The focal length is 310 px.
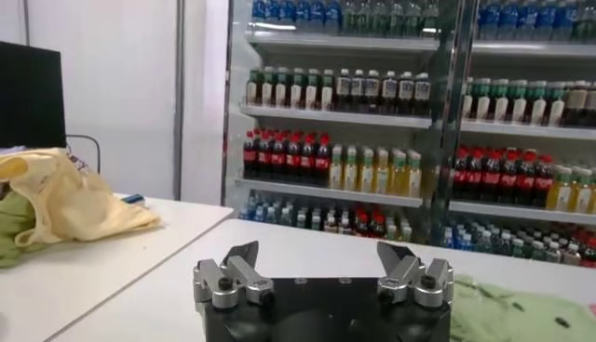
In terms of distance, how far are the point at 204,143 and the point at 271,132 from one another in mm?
834

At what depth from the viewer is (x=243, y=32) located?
147.6 cm

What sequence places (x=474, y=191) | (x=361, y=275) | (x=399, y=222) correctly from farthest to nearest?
(x=399, y=222), (x=474, y=191), (x=361, y=275)

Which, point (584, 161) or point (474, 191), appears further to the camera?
point (584, 161)

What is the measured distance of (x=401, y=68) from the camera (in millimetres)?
1628

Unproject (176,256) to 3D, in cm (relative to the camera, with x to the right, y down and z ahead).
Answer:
(-19.9, 13.1, 50.0)

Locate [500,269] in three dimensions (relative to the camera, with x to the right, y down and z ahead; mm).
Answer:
(364, 169, 548)

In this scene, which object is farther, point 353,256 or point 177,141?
point 177,141

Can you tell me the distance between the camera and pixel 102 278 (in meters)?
0.418

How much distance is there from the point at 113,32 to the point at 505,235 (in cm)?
276.5

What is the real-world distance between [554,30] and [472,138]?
1.834 ft

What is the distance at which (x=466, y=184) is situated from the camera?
1387mm

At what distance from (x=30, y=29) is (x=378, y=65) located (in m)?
2.602

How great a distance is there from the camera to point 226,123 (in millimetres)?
1415

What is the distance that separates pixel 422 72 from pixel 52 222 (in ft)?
5.325

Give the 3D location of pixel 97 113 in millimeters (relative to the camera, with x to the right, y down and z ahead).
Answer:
(-1538, -476, 2332)

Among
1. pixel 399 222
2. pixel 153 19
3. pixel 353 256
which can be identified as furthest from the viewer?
pixel 153 19

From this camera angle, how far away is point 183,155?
2.308 meters

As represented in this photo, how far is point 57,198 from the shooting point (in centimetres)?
51.4

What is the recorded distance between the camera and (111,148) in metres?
2.349

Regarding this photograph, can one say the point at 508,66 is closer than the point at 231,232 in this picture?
No

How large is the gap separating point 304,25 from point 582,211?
1510mm

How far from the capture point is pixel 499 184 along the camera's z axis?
1366 mm
